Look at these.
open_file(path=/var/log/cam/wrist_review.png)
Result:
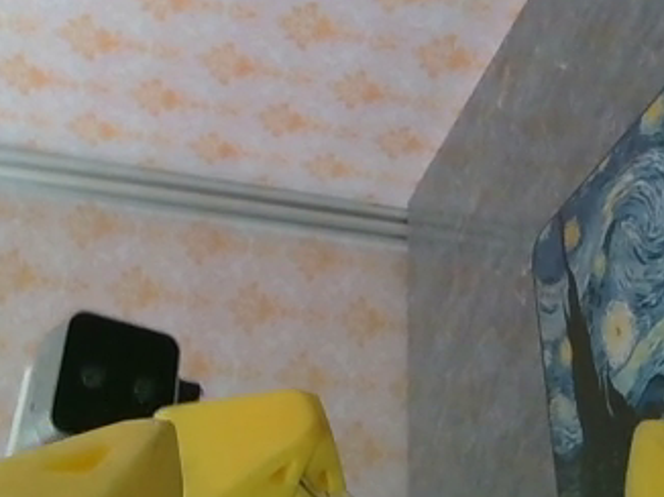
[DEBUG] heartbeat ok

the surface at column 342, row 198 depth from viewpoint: 93.0 centimetres
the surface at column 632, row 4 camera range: 43.7 centimetres
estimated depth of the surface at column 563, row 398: 31.2 centimetres
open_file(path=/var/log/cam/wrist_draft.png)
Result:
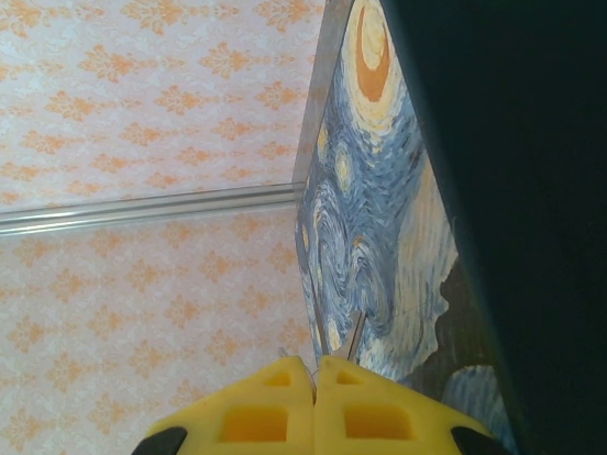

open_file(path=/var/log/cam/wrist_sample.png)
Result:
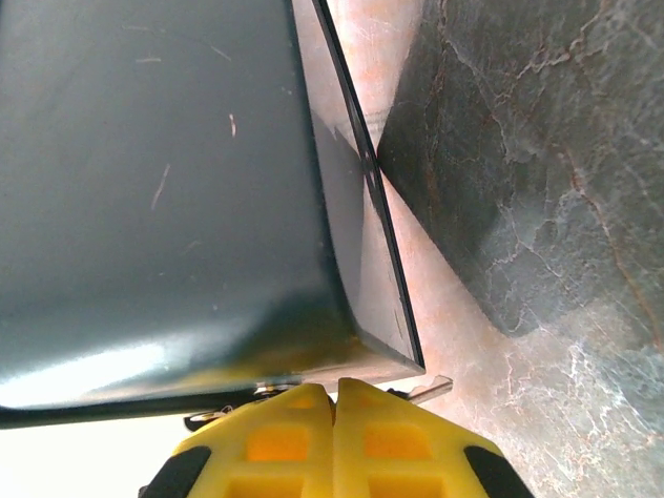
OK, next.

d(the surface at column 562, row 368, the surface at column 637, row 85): 8.0 centimetres
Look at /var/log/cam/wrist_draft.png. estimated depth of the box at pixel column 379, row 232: 10.9 centimetres
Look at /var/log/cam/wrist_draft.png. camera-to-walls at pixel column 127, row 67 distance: 46.9 centimetres
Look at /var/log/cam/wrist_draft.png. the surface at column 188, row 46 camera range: 45.2 centimetres
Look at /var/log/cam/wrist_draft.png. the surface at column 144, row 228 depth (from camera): 78.9 centimetres
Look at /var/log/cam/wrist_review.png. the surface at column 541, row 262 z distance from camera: 34.6 centimetres
